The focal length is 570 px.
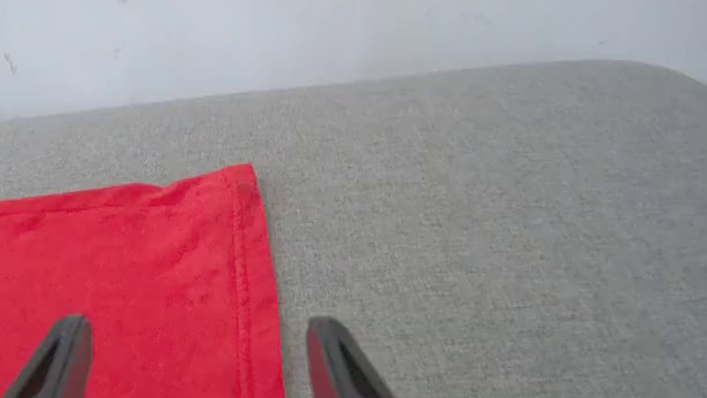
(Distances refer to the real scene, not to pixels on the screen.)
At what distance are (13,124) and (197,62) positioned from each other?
0.20 m

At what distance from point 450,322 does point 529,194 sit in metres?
0.11

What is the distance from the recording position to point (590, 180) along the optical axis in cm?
35.0

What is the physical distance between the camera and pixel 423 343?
0.798ft

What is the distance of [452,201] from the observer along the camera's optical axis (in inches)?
12.66

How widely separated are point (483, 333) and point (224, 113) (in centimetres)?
24.1

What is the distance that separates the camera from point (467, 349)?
243 mm

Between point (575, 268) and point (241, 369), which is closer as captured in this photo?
point (241, 369)

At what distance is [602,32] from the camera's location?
0.61 metres

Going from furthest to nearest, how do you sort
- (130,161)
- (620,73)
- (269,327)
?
(620,73)
(130,161)
(269,327)

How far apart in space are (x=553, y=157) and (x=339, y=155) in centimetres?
12.0

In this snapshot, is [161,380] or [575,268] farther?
[575,268]

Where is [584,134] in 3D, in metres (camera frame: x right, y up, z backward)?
(0.134, 0.038, -0.393)

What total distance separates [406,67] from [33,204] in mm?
403

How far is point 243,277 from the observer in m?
0.26

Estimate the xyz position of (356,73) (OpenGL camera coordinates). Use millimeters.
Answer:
(0, 122, -589)

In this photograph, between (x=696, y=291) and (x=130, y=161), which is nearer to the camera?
(x=696, y=291)

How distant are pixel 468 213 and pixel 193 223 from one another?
0.460 feet

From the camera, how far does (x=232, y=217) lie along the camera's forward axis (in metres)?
0.29

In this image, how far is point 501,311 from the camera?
0.860 ft

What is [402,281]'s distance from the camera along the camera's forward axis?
270 mm

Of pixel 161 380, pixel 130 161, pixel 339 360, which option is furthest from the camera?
pixel 130 161

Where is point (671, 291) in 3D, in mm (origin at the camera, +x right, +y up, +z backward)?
(134, -41, -284)
